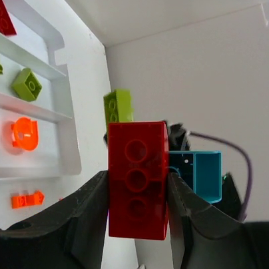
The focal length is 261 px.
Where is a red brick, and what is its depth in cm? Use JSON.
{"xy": [137, 178], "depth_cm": 14.4}
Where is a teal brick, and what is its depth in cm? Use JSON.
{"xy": [199, 176], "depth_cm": 17.8}
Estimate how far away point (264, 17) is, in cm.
79.3
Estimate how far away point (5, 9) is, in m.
0.349
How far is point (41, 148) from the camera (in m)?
0.411
